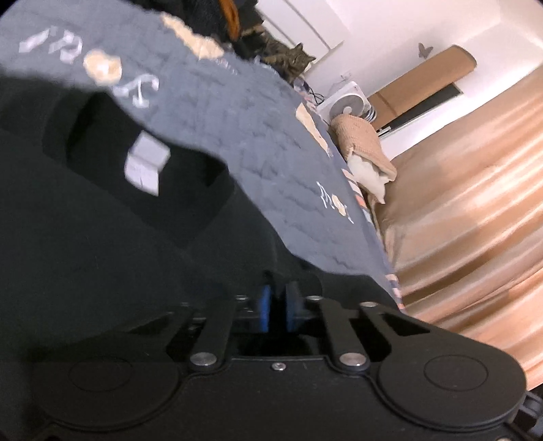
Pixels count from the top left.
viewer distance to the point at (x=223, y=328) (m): 0.077
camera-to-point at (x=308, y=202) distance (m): 0.429
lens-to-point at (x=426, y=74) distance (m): 1.383
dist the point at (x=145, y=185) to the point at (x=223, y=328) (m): 0.154
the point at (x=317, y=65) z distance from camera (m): 1.518
